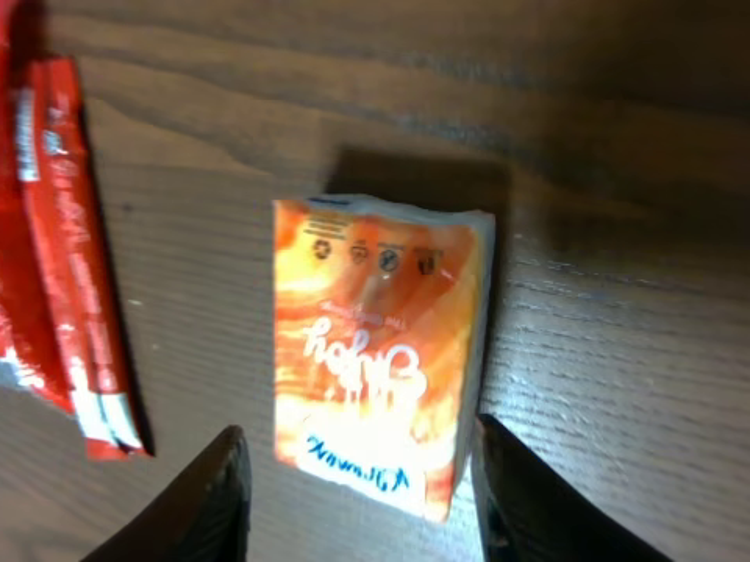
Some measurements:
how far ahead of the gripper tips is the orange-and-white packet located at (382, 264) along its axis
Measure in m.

0.031 meters

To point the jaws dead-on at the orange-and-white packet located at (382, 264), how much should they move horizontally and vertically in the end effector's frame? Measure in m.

Right by 0.007 meters, up by 0.028 meters

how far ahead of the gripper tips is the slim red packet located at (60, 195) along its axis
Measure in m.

0.102 meters

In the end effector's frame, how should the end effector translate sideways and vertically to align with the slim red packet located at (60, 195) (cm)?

Left by 10.2 centimeters, up by 2.4 centimeters

